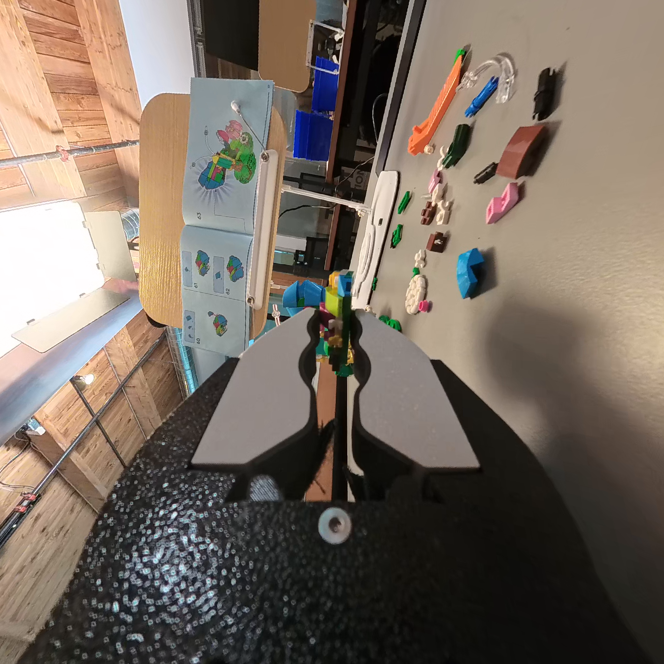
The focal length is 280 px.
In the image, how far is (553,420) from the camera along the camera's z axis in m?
0.081

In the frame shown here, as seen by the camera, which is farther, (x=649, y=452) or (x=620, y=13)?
(x=620, y=13)

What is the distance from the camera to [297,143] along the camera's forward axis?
1510 millimetres

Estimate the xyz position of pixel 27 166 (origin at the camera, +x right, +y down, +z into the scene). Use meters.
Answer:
(-2.551, -1.385, 2.336)

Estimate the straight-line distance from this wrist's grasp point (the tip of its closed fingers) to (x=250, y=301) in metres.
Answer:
0.298

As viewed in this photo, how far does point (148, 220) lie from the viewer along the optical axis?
0.447 meters

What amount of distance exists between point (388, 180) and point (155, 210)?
360mm

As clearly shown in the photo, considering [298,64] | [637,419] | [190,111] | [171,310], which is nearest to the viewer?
[637,419]

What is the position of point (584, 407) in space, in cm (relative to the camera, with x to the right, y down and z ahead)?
(6.6, 2.0, 7.2)

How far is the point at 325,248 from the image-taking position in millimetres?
3208

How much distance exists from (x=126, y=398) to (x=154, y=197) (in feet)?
16.187

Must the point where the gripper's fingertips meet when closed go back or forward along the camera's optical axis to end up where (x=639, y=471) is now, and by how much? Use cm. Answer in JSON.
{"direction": "back", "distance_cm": 8.5}

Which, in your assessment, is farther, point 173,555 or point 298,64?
point 298,64

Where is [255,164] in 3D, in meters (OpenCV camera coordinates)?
(-0.105, -0.229, 0.381)

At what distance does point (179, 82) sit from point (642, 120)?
4295 millimetres

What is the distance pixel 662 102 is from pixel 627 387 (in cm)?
6.7

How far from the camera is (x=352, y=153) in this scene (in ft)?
4.966

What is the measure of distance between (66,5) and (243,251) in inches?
167.24

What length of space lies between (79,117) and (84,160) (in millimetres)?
397

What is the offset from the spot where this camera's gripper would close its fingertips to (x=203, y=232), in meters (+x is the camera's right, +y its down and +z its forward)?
(-0.193, -0.140, 0.275)

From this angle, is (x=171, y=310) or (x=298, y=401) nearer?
(x=298, y=401)

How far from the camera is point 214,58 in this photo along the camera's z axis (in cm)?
307.8

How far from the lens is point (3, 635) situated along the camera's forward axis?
2618mm

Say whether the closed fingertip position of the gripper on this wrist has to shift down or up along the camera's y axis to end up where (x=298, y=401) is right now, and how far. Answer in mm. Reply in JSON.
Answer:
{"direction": "down", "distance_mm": 29}

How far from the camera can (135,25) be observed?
2728 millimetres

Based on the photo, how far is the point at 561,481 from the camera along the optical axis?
0.248ft

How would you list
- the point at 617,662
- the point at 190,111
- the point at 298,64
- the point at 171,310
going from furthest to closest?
the point at 298,64 → the point at 171,310 → the point at 190,111 → the point at 617,662
